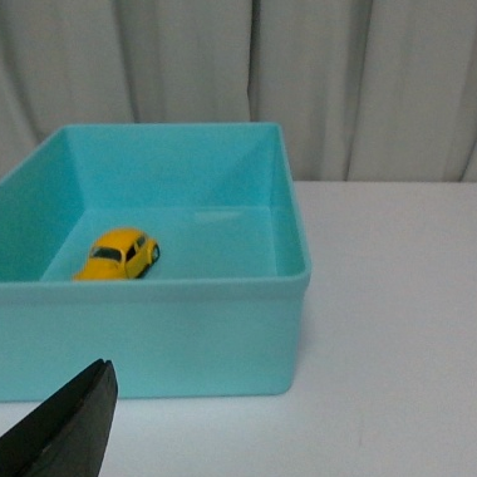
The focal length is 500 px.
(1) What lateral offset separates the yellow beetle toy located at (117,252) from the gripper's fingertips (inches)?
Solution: 5.4 left
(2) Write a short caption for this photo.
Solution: Yellow toy car in a turquoise bin
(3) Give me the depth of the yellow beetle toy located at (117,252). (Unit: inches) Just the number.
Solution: 17.4
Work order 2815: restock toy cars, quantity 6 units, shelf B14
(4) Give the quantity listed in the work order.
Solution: 6 units
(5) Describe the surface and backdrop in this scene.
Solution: A plain white surface sits in front of pale grey curtains.
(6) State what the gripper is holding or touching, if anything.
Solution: The gripper doesn't appear to be holding anything.
